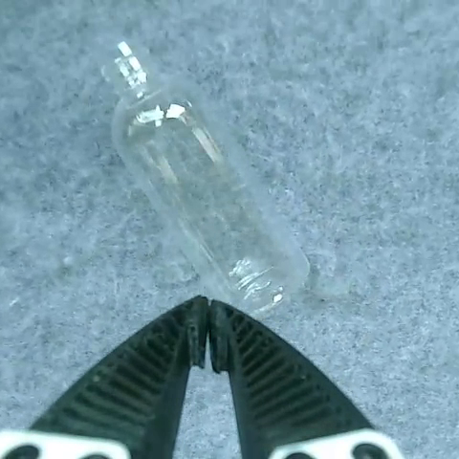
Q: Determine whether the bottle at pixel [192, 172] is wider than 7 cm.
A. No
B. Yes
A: A. No
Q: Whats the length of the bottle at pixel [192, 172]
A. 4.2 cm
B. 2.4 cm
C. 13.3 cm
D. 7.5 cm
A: C. 13.3 cm
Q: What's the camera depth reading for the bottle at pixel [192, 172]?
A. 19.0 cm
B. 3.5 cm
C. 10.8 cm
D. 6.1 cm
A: A. 19.0 cm
